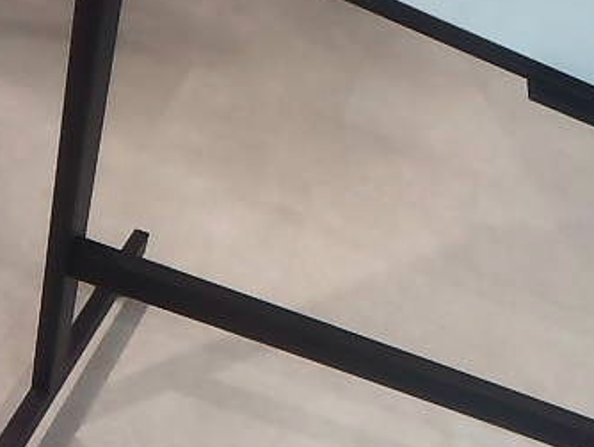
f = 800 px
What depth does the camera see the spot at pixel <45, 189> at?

About 1.33 m.

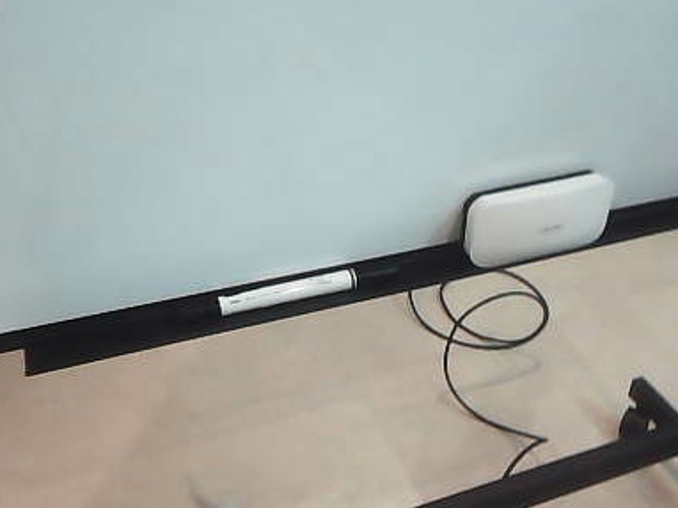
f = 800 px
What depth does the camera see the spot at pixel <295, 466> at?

About 1.35 m.

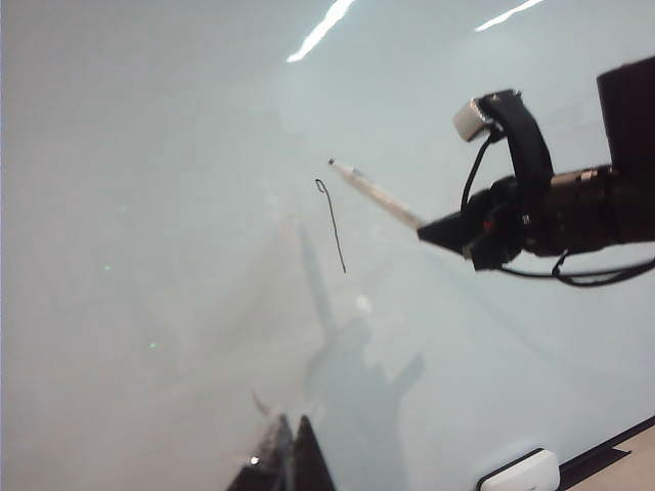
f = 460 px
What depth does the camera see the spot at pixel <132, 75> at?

About 0.45 m.

